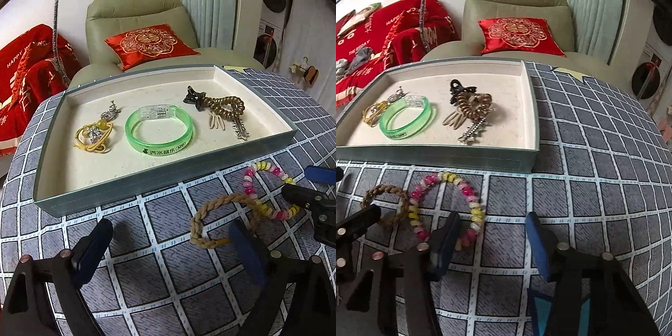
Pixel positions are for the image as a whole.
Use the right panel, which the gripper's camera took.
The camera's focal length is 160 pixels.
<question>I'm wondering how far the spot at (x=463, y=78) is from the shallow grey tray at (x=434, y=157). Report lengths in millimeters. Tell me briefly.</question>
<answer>distance from the shallow grey tray at (x=434, y=157) to the spot at (x=463, y=78) is roughly 184 millimeters</answer>
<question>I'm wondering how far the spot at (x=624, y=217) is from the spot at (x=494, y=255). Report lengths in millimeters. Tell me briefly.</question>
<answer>distance from the spot at (x=494, y=255) to the spot at (x=624, y=217) is roughly 143 millimeters</answer>
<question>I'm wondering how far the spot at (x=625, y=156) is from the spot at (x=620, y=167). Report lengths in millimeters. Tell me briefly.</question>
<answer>distance from the spot at (x=620, y=167) to the spot at (x=625, y=156) is roughly 29 millimeters</answer>
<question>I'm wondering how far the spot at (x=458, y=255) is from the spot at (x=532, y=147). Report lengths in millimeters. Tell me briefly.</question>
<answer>distance from the spot at (x=532, y=147) to the spot at (x=458, y=255) is roughly 109 millimeters</answer>
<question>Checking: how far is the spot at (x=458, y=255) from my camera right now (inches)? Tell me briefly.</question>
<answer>The range from the camera to the spot at (x=458, y=255) is 4.2 inches.</answer>
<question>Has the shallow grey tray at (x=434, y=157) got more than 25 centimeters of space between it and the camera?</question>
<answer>no</answer>
